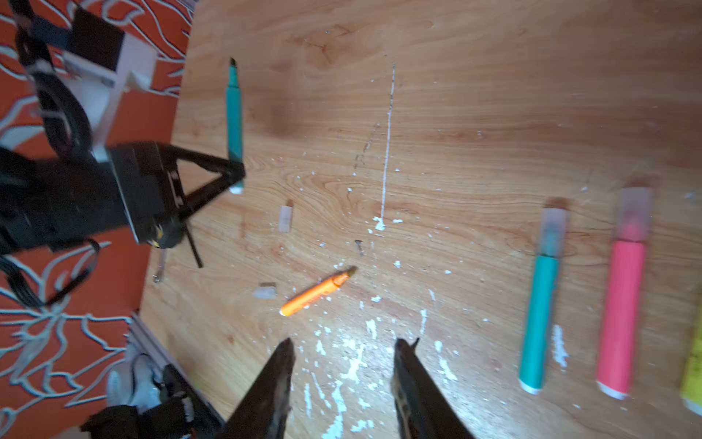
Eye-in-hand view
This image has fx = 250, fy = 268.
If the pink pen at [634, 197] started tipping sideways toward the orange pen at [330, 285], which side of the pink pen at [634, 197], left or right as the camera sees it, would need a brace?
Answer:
left
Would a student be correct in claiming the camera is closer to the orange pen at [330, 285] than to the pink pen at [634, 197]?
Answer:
no
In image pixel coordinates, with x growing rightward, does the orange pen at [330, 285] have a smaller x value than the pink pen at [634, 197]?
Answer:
yes
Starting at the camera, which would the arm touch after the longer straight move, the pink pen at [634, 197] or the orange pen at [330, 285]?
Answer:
the orange pen
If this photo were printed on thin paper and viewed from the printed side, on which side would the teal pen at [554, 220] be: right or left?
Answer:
right
